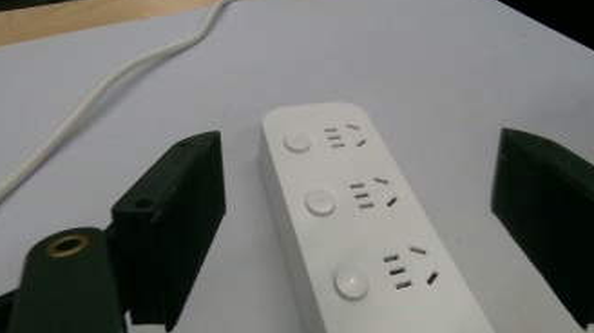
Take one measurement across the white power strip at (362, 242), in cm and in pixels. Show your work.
Physical size ≈ 7.0 cm
Edge pixels: (294, 283), (421, 209)
Size in pixels = √((421 − 294)² + (283 − 209)²) = 147 px
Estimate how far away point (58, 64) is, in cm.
28.0
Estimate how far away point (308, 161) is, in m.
0.205
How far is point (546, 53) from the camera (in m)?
0.396
